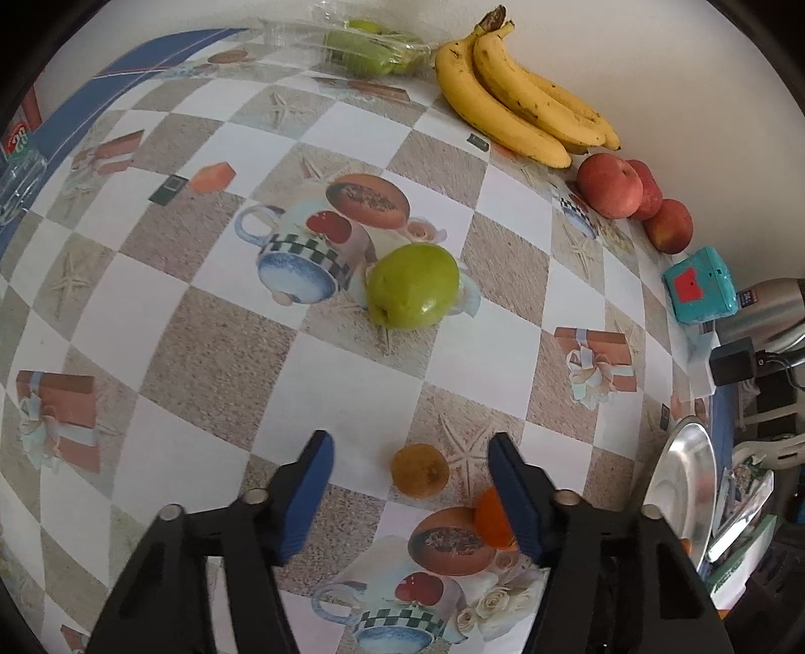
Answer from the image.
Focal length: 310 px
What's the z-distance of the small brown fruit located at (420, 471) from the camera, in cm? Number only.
11.9
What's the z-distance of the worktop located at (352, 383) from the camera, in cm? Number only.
14.2
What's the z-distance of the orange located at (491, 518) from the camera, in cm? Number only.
12.5
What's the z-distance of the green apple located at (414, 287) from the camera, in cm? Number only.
12.7
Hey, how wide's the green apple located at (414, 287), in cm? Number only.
4.3
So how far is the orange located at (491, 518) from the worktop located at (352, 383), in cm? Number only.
9.1
